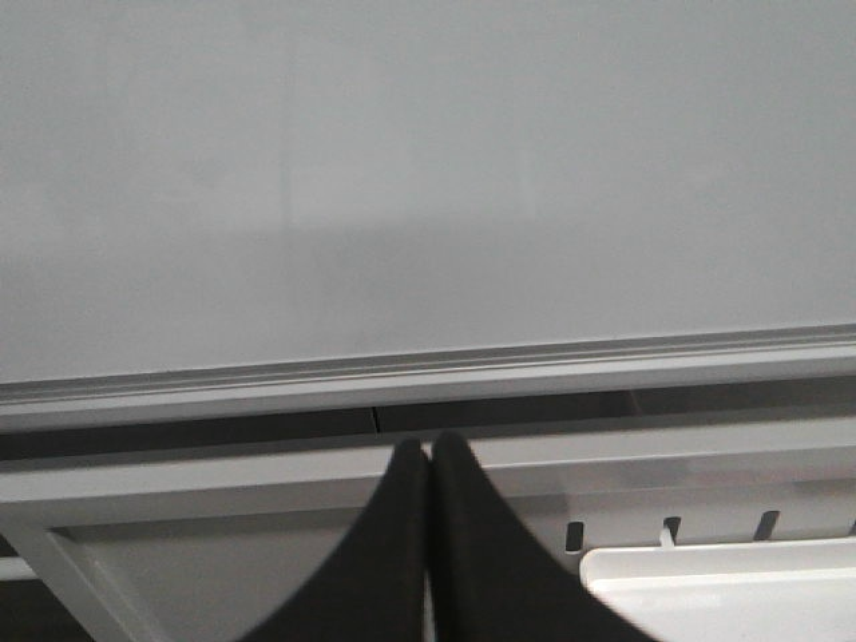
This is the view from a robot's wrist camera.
Question: If the goal is to close the gap to the white tray @ (722, 594), should the gripper travel up or down in the image?
Answer: Down

Question: Picture-wise, does getting the whiteboard @ (428, 175) to the white tray @ (722, 594) require moving it down or up?
Answer: Down

Question: in this photo, which way does the white tray @ (722, 594) have to slide to end up at the whiteboard @ (428, 175): right or left?
Answer: Left

Question: Does moving the white tray @ (722, 594) to where the whiteboard @ (428, 175) is mean moving it farther from the camera or closer to the camera?
Answer: Closer

